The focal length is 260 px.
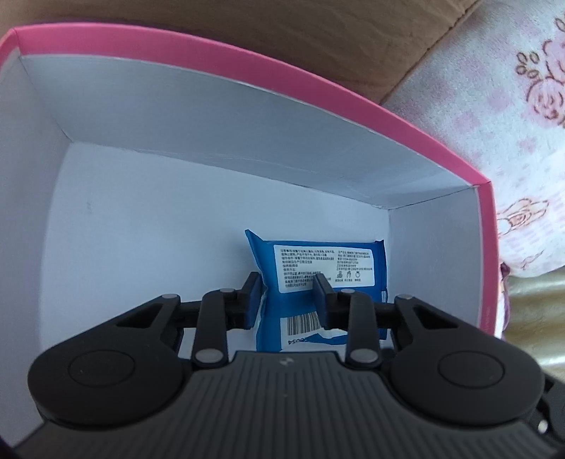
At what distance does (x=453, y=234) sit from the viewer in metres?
0.170

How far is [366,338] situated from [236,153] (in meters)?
0.120

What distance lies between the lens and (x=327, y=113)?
0.103 m

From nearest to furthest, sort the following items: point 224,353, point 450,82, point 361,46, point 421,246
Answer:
point 224,353, point 361,46, point 450,82, point 421,246

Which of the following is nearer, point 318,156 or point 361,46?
point 361,46

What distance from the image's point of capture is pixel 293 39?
8.5 cm

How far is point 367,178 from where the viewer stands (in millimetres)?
168

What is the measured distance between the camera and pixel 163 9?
63mm

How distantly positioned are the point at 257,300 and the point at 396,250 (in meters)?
0.151

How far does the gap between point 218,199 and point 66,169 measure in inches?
4.40

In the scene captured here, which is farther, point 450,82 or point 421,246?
point 421,246

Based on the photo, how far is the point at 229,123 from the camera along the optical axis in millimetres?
115

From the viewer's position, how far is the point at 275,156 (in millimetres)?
148

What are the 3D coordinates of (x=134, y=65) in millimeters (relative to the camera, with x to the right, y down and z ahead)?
(-55, -56, 74)

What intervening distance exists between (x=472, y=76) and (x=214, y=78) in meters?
0.147

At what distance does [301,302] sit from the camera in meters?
0.147

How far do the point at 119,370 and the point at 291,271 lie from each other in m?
0.111

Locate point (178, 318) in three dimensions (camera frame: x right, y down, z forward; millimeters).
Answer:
(-39, 37, 87)

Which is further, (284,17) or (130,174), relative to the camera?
(130,174)

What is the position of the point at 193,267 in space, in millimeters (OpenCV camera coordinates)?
(-58, 31, 158)

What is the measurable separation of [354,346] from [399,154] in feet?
0.341

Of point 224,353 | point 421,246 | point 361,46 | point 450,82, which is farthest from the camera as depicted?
point 421,246

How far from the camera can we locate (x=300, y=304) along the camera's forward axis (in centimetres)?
14.7
